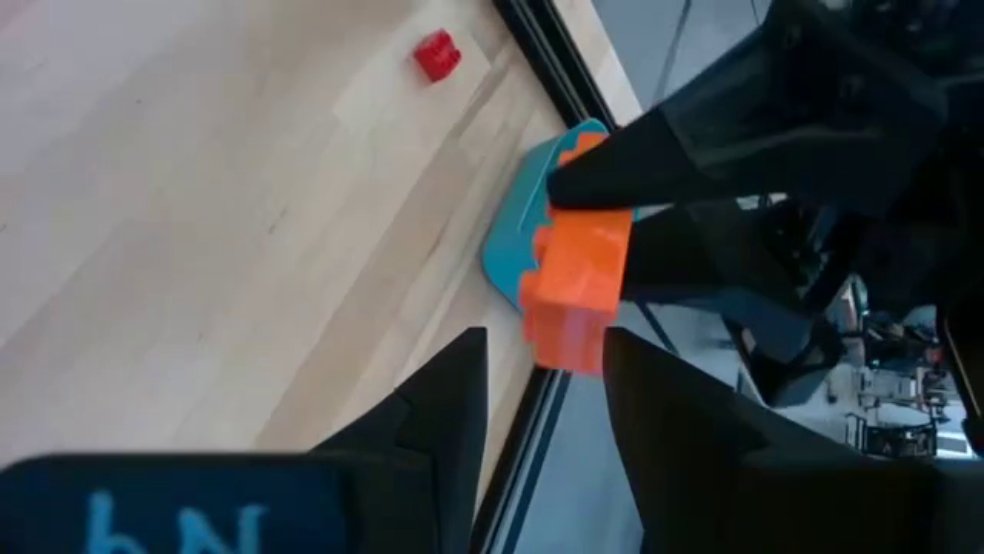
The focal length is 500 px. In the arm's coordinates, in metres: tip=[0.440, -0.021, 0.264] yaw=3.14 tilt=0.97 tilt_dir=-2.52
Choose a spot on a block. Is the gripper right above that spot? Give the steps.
Block: pixel (577, 285)
Going straight down, the gripper lands at: (143, 351)
Gap right in the picture ~ 0.012 m
Gap up in the picture ~ 0.018 m
Picture right, in the arm's axes = (cos(yaw), sin(yaw)) = (cos(3.14), sin(3.14)) = (-1.000, 0.002)
Picture up, in the arm's axes = (-sin(yaw), cos(yaw)) = (-0.002, -1.000)
Move = gap right * picture right + gap up * picture up = 0.012 * (-1.000, 0.002) + 0.018 * (-0.002, -1.000) = (-0.012, -0.018) m
Goal = tip + move = (0.440, -0.021) + (-0.012, -0.018) = (0.428, -0.039) m
Distance to move = sqrt((-0.012)**2 + (-0.018)**2) = 0.022 m
Lined up (within 0.02 m)? 0.022 >= 0.02, so no
